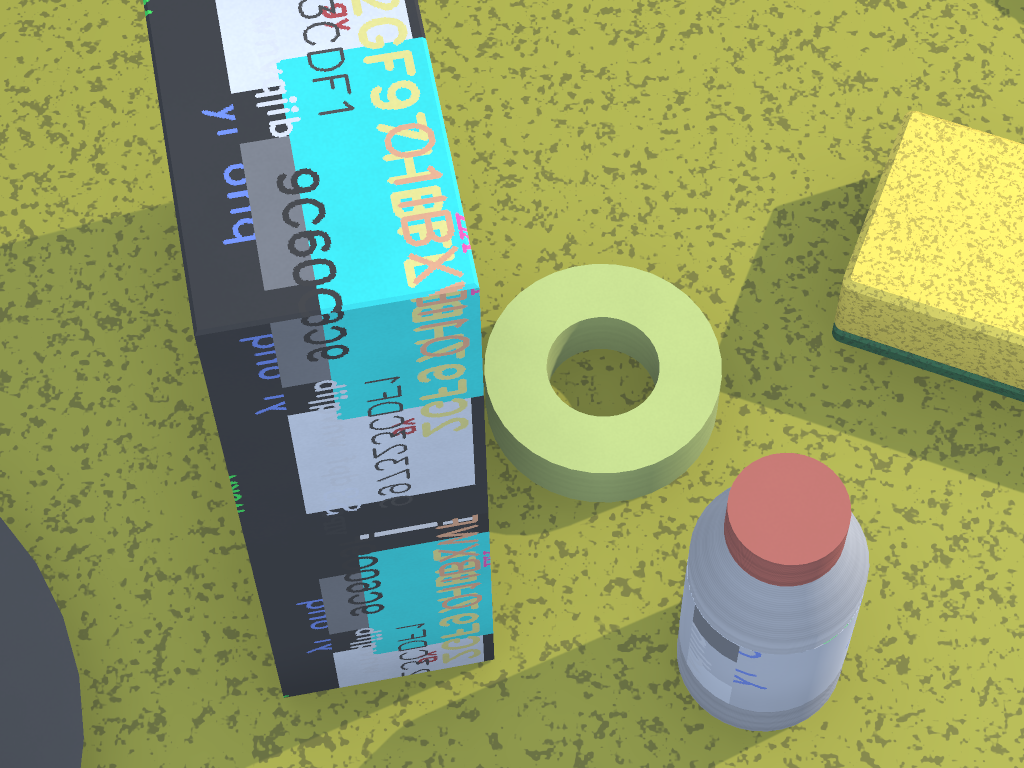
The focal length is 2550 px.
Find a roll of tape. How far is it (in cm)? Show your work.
Pixel: (622, 325)
Edge pixels: (603, 264), (603, 501)
Apparent size = 501 − 264 = 237 px
Actual size ≈ 7.0 cm
Distance from the camera = focal length × actual size / apparent size = 2550 × 7.0 / 237 = 75.3 cm
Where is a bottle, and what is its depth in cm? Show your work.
Pixel: (771, 594)
Edge pixels: (686, 574), (858, 609)
Apparent size = √((858 − 686)² + (609 − 574)²) = 176 px
Actual size ≈ 4.4 cm
Distance from the camera = focal length × actual size / apparent size = 2550 × 4.4 / 176 = 63.8 cm
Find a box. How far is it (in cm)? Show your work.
Pixel: (334, 326)
Edge pixels: (198, 351), (479, 308)
Apparent size = √((479 − 198)² + (351 − 308)²) = 284 px
Actual size ≈ 5.8 cm
Distance from the camera = focal length × actual size / apparent size = 2550 × 5.8 / 284 = 52.1 cm
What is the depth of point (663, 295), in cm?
73.1
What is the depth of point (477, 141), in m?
0.779
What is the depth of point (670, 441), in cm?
70.9
